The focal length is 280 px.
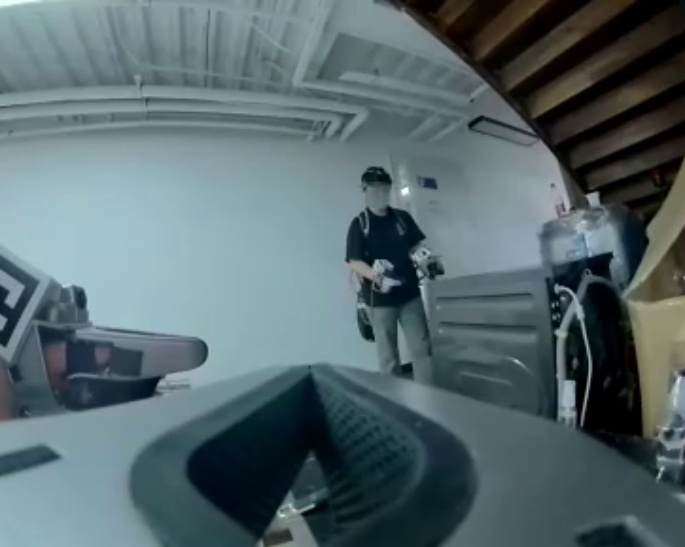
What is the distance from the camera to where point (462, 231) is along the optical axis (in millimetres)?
3041

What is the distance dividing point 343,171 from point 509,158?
8.967ft

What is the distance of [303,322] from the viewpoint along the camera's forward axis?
2.261m

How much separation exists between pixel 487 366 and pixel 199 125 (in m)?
2.341

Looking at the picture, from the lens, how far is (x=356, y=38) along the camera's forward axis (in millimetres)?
1680

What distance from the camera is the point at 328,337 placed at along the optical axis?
7.676 ft

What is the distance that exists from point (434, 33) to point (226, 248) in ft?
6.738

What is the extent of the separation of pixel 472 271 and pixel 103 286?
134.57 inches

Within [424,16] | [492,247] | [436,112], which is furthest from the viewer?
[492,247]

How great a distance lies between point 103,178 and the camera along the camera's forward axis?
1.667m

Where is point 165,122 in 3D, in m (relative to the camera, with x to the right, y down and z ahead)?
(-1.351, -1.132, 1.729)

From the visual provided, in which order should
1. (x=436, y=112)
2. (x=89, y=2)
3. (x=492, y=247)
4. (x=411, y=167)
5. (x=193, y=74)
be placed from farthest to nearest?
(x=492, y=247) > (x=411, y=167) > (x=436, y=112) > (x=193, y=74) > (x=89, y=2)

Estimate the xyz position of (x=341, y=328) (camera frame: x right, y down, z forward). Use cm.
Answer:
(-0.4, 45.7, 239.3)

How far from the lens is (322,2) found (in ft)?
3.608

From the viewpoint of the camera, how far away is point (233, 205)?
2091mm

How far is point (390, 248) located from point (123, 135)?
2.257 m

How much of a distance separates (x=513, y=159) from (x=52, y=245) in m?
5.346

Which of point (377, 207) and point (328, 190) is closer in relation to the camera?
point (377, 207)

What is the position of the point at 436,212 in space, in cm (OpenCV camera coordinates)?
(98.7, -61.0, 289.7)

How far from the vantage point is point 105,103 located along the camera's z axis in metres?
1.372

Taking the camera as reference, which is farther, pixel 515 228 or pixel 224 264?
pixel 515 228

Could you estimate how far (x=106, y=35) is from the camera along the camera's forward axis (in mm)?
1092

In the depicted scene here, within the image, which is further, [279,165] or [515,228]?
[515,228]
